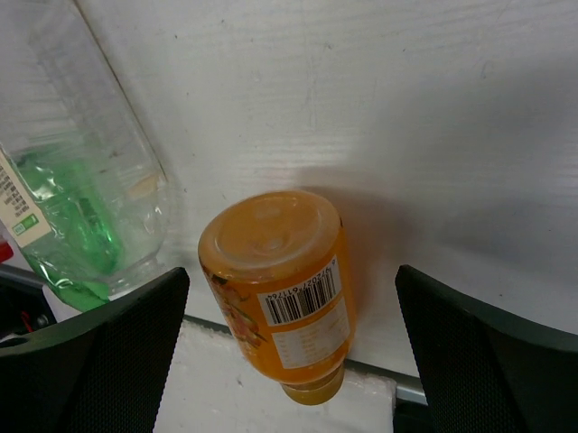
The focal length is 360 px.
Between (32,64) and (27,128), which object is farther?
(32,64)

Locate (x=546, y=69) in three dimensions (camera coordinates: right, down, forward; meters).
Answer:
(0.087, -0.053, 0.121)

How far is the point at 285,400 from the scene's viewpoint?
0.27 m

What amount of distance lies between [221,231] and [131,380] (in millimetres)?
73

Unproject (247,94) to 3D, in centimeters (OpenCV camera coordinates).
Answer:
(-2.6, -6.7, 18.5)

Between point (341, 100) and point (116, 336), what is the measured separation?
0.426 feet

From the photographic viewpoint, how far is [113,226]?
0.691 ft

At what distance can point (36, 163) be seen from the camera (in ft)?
0.60

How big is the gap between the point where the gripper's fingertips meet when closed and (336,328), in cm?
3.3

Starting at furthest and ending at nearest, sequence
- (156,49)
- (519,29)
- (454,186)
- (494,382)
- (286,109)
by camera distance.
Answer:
(156,49) > (286,109) > (454,186) > (519,29) > (494,382)

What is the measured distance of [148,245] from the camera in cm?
23.4

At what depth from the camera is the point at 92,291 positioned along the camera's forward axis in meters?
0.29

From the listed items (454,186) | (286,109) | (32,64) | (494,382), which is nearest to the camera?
(494,382)

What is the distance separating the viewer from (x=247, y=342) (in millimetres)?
151

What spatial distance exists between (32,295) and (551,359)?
1.686 feet

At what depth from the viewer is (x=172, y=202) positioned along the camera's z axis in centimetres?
24.8

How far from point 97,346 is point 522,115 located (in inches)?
6.05

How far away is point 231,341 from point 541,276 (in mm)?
207

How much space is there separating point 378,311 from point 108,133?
0.20 metres

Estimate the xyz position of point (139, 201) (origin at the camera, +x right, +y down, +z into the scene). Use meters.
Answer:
(-0.102, -0.013, 0.230)

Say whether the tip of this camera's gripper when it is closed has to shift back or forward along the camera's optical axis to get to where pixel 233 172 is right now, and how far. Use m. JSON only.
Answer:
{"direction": "forward", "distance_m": 0.061}

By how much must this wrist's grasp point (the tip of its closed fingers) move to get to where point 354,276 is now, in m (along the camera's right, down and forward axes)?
(0.034, 0.012, 0.047)

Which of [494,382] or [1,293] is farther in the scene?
[1,293]

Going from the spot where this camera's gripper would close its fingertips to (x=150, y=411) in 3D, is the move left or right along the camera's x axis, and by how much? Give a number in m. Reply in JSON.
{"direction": "left", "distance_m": 0.043}

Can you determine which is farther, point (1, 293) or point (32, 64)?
point (1, 293)

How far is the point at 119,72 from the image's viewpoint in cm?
22.4

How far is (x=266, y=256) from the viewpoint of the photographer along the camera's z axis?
13.7 centimetres
